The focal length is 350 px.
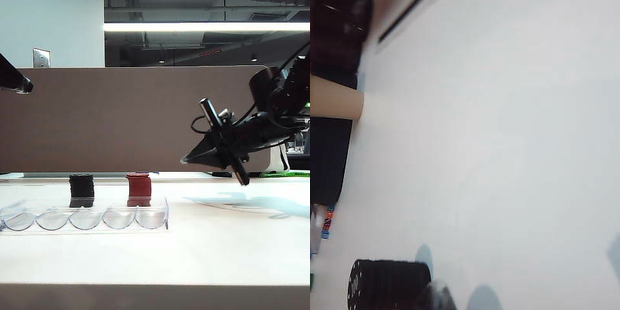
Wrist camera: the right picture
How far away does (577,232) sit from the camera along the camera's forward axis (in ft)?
0.51

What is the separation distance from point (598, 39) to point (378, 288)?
0.691ft

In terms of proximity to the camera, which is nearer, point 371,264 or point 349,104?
point 371,264

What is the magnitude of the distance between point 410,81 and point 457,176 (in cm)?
18.0

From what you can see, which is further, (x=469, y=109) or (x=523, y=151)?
(x=469, y=109)

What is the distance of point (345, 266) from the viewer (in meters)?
0.53

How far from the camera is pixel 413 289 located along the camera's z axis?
0.26 m

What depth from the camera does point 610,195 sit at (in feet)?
0.47

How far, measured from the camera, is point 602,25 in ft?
0.51

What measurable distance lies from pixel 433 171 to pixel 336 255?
387mm

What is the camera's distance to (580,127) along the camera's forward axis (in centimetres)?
16.0

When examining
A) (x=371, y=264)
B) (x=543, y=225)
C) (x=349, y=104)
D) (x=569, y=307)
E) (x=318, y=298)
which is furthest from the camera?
(x=318, y=298)

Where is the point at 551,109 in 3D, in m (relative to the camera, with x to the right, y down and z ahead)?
(0.044, -0.023, 0.179)

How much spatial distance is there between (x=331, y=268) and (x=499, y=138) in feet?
1.71

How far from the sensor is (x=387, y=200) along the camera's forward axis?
0.41m

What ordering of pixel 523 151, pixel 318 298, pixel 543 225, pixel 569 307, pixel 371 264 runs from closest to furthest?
pixel 569 307, pixel 543 225, pixel 523 151, pixel 371 264, pixel 318 298

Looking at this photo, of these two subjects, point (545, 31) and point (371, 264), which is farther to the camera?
point (371, 264)

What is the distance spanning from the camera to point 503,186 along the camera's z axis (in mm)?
209

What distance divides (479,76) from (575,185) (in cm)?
12.4

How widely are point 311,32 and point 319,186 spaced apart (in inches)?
11.59

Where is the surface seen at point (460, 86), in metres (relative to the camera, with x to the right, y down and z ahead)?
(-0.004, -0.055, 0.281)

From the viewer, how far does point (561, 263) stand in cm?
16.0

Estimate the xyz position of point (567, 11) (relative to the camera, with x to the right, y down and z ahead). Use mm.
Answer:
(51, -72, 176)
